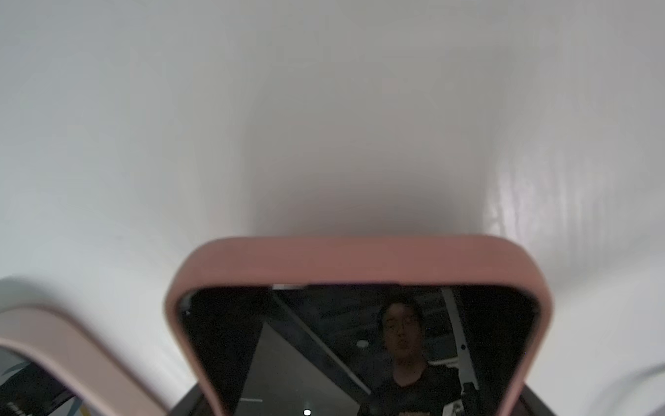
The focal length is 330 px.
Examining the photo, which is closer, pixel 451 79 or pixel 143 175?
pixel 451 79

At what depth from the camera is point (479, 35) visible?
6.3 cm

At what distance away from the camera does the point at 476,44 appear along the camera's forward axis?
64mm

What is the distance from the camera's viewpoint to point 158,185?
89 mm

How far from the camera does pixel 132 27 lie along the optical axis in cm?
7.0

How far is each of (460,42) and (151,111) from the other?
69 millimetres

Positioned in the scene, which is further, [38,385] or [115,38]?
[38,385]

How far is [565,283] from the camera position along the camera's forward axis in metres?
0.090

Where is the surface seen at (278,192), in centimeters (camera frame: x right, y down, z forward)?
(-1.4, -0.4, 8.6)

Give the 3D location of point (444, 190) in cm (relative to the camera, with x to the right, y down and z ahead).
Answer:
(2.8, -0.4, 8.1)

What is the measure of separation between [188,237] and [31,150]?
0.040m

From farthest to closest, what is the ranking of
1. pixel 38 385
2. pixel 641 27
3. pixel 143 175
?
pixel 38 385, pixel 143 175, pixel 641 27

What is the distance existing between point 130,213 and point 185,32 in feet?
0.162

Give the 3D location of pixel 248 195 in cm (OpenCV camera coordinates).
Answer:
(-2.1, -0.3, 8.8)

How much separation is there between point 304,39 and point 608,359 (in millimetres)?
128

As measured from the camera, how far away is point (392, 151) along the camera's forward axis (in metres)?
0.077

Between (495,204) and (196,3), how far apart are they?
0.257ft

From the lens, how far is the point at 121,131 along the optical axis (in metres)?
0.082

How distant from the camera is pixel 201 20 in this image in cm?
6.7

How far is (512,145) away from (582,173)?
18 mm

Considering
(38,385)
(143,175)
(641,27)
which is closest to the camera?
(641,27)

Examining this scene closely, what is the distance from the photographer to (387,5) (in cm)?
6.2
